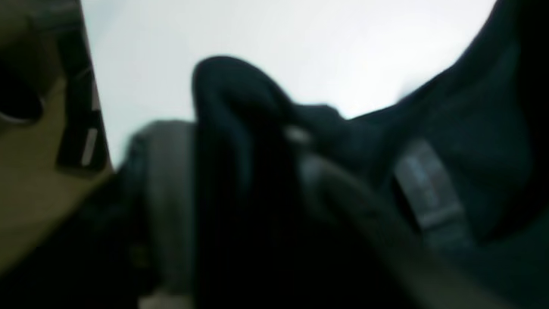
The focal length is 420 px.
need width of the small tag near (x=431, y=200)
Answer:
0.8 inches
What's the camera's distance to the small tag near (x=431, y=200)?
Answer:
6.7 inches
The length of the small tag near (x=431, y=200) is what?
Answer:
1.8 inches
